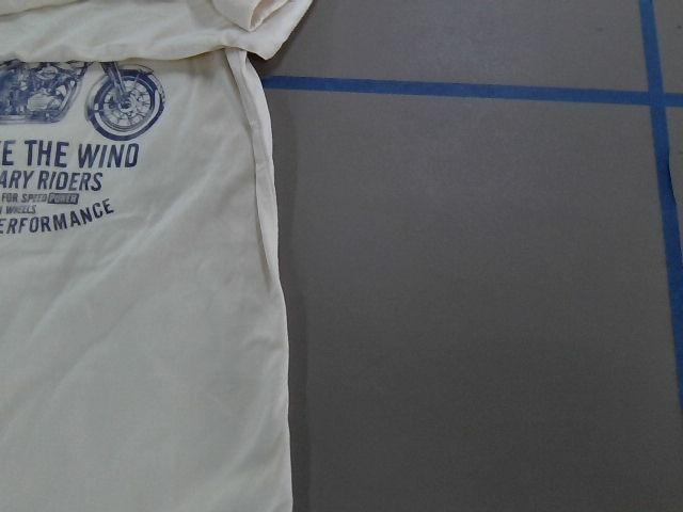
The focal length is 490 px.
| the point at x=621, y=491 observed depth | 10in |
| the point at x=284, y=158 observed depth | 12in |
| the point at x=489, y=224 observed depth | 12in |
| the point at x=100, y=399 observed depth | 11in |
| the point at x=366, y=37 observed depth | 13in |
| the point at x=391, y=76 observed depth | 13in |
